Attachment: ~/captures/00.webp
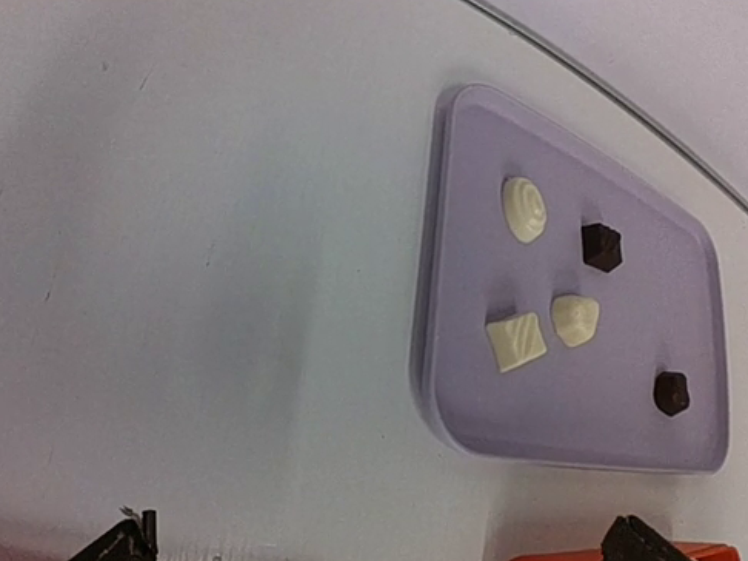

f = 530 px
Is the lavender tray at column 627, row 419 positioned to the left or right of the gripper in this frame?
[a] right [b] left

[a]

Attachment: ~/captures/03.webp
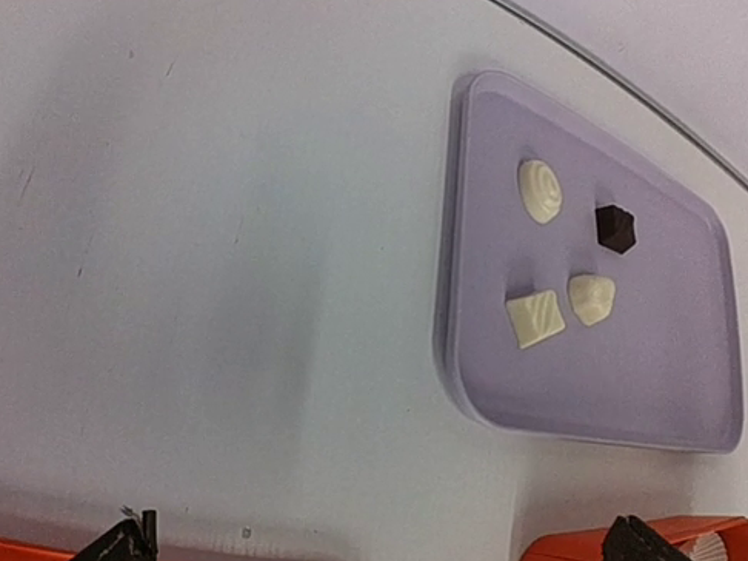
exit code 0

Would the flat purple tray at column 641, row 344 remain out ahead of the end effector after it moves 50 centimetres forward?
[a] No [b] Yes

[a]

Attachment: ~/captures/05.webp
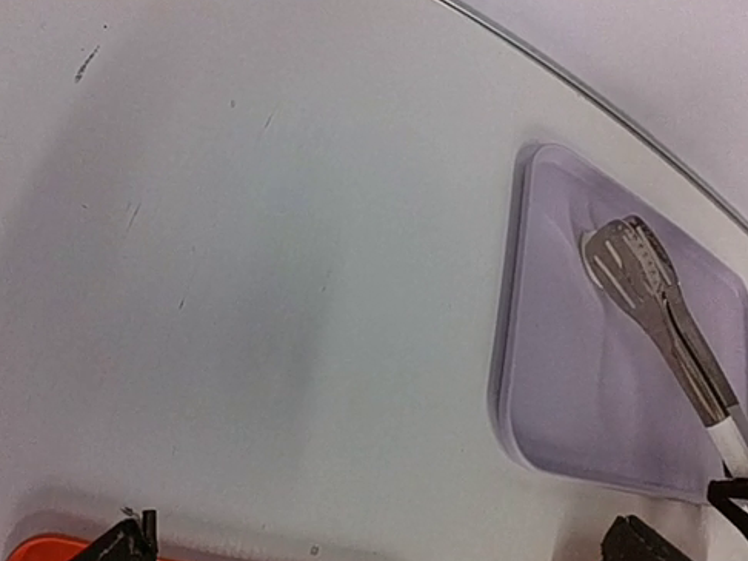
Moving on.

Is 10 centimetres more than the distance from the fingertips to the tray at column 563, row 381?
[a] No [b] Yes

[a]

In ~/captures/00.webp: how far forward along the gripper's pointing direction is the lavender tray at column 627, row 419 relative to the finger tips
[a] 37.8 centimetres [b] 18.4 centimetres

[b]

